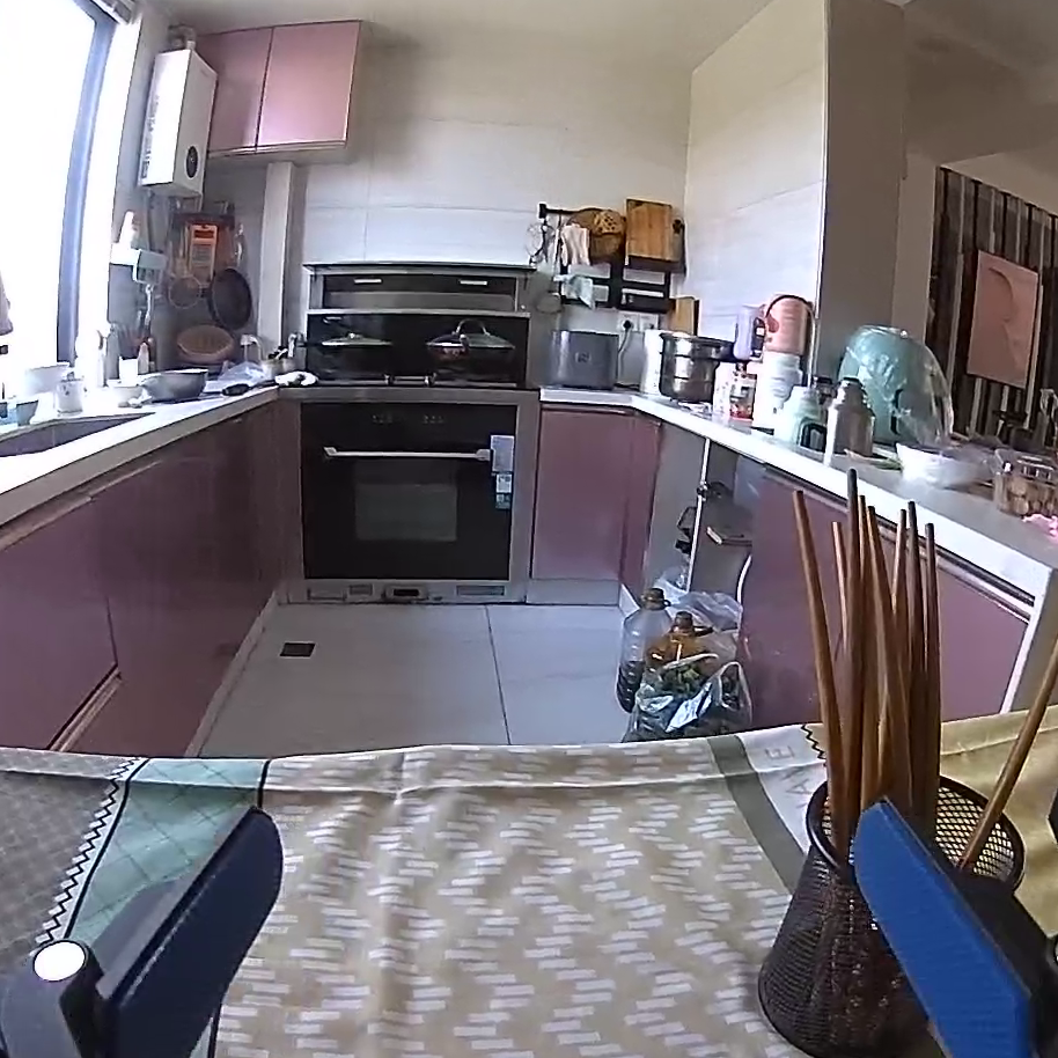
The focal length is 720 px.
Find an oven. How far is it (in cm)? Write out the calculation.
Position in the image: (411, 484)
Opposite edges: (301, 494), (531, 494)
Apparent size = 531 − 301 = 230 px
Real size ≈ 81.7 cm
Depth = focal length × real size / apparent size = 720 × 81.7 / 230 = 255.8 cm
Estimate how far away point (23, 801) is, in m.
0.32
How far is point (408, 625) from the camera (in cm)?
241.5
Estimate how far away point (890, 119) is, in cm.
157.0
